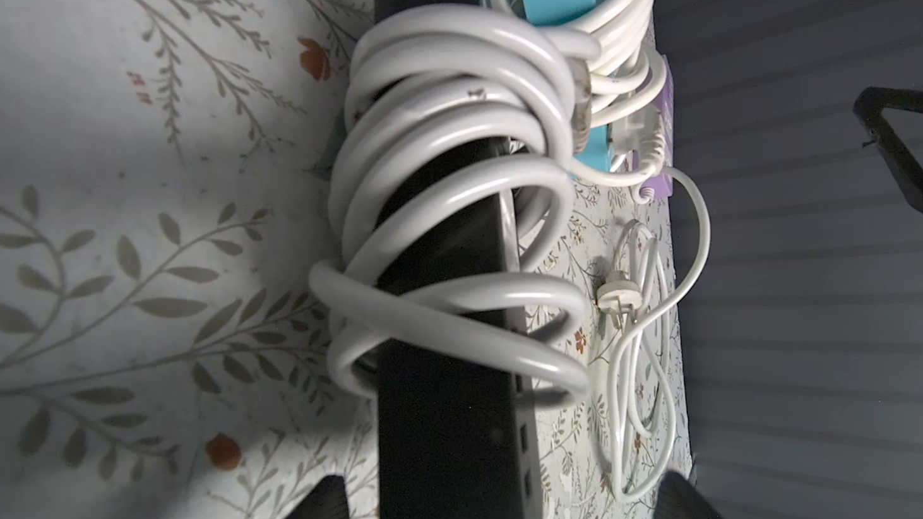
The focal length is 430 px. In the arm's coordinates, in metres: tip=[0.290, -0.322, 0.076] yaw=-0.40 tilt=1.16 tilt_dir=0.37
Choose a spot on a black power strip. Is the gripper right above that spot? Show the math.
Black power strip: at (451, 466)
Going straight down, the gripper lands at: (500, 494)
Gap right in the image ≈ -0.013 m
Gap up in the image ≈ 0.008 m
Image right, in the arm's axes = (cos(yaw), sin(yaw)) = (cos(-0.40), sin(-0.40)) = (0.921, -0.389)
Image up, in the arm's axes = (-sin(yaw), cos(yaw)) = (0.389, 0.921)
Move = gap right * image right + gap up * image up = -0.013 * (0.921, -0.389) + 0.008 * (0.389, 0.921) = (-0.009, 0.012) m
Goal = tip + move = (0.290, -0.322) + (-0.009, 0.012) = (0.281, -0.310) m
Length of the move = sqrt((-0.009)^2 + 0.012^2) = 0.015 m
Lined up (within 0.02 m)? 0.015 < 0.02, so yes
